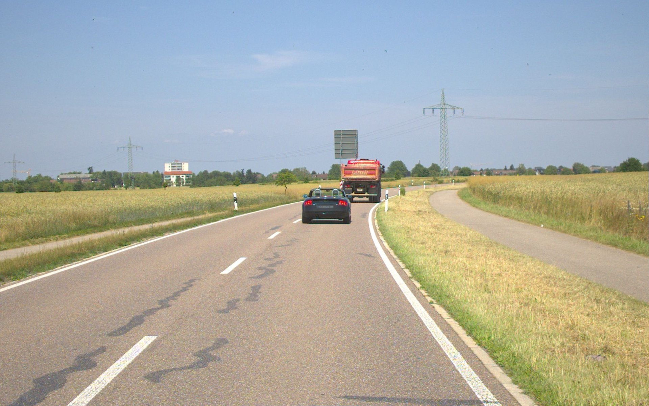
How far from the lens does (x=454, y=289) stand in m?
16.0

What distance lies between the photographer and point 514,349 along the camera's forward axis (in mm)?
10266

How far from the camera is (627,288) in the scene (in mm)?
19822

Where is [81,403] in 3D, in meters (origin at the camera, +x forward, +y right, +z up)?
(7.98, -1.66, -1.40)

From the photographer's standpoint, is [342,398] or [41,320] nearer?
[342,398]

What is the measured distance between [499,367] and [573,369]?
36.7 inches

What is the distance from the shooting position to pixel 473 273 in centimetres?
1909

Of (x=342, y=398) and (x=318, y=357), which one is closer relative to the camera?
(x=342, y=398)

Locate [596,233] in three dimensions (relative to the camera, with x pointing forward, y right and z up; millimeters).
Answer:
(34862, 8258, -1042)

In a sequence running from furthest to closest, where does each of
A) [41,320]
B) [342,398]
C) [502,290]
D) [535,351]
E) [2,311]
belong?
1. [502,290]
2. [2,311]
3. [41,320]
4. [535,351]
5. [342,398]

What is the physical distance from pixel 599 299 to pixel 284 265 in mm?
6286

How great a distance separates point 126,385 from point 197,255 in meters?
15.0

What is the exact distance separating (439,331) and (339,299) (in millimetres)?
3162

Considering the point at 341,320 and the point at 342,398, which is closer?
the point at 342,398

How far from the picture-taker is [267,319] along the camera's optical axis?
1286cm

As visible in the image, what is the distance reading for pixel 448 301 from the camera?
15022 millimetres

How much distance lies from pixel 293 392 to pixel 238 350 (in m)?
2.17

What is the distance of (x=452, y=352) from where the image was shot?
34.7ft

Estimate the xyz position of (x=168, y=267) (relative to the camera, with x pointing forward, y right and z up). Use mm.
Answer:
(20631, -2735, -1204)

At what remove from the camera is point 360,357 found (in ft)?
33.7

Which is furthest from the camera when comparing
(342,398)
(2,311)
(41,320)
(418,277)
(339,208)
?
(339,208)

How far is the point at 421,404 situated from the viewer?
8.07 metres

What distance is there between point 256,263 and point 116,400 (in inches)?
532
